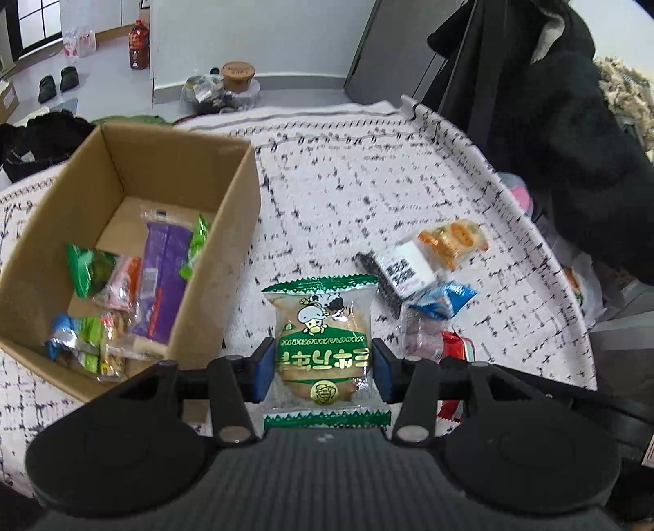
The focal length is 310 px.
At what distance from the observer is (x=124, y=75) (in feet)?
3.502

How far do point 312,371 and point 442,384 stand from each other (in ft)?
0.184

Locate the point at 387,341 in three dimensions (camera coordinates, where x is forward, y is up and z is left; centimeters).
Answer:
(27.1, -6.3, -5.8)

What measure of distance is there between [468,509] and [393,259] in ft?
0.826

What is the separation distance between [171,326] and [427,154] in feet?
1.288

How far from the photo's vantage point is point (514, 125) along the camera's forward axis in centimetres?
34.1

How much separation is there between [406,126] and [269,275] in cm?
32.6

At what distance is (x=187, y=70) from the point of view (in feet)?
3.208

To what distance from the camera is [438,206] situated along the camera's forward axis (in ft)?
1.193

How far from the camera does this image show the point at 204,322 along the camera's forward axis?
174 mm

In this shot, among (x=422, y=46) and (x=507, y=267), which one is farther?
(x=422, y=46)

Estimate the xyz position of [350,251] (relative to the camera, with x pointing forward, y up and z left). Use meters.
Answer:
(0.304, 0.021, -0.026)

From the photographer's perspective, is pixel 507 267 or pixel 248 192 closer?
pixel 248 192

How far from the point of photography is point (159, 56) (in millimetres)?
860

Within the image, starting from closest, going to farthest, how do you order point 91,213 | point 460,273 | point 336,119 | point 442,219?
point 91,213 < point 460,273 < point 442,219 < point 336,119

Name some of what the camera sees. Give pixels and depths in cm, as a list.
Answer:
- black-and-white packet (396,274): 27.4 cm
- cardboard box (135,229): 25.4 cm
- patterned cloth (368,184): 34.1 cm
- orange biscuit pack (453,241): 28.7 cm
- green cookie packet (323,347): 12.7 cm
- blue wrapper (441,302): 27.0 cm

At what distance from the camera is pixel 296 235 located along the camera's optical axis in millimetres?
296

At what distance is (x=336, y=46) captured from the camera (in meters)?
1.128
